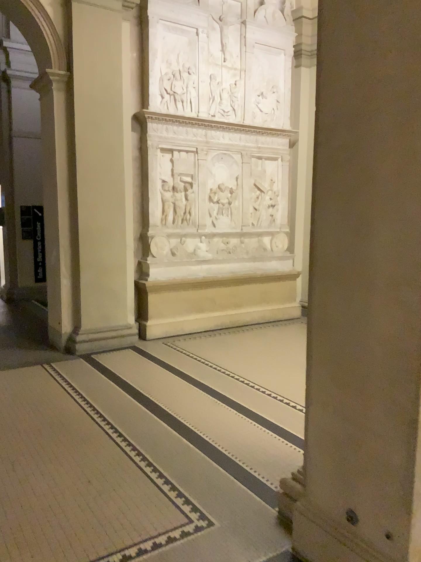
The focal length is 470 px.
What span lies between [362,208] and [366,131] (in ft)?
0.96

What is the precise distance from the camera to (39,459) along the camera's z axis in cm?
303

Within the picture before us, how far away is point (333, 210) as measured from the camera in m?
1.98

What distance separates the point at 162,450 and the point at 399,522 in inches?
68.5

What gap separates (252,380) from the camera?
15.0 ft

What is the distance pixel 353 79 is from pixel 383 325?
965mm

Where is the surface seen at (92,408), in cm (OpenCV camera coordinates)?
(-96, 109, 382)

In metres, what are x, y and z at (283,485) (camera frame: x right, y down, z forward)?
(0.39, 1.11, 2.47)

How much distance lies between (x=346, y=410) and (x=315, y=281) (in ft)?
1.84

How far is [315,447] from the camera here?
2.13 meters

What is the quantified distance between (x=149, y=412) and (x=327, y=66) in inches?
112

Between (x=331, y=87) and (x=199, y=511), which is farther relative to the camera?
(x=199, y=511)

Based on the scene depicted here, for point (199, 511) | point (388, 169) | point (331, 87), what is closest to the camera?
point (388, 169)

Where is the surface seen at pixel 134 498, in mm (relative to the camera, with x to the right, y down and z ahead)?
(-425, 1249, 2621)

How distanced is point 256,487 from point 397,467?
1.16 m

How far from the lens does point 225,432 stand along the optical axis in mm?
3430

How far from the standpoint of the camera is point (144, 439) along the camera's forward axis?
3314 millimetres

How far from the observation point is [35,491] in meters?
2.67

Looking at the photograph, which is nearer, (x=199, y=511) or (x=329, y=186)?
(x=329, y=186)

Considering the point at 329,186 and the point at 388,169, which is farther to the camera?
the point at 329,186

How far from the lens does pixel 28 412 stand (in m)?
3.74

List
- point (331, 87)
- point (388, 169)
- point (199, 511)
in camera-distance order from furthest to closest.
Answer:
point (199, 511)
point (331, 87)
point (388, 169)

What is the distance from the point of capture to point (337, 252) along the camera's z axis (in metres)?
1.96
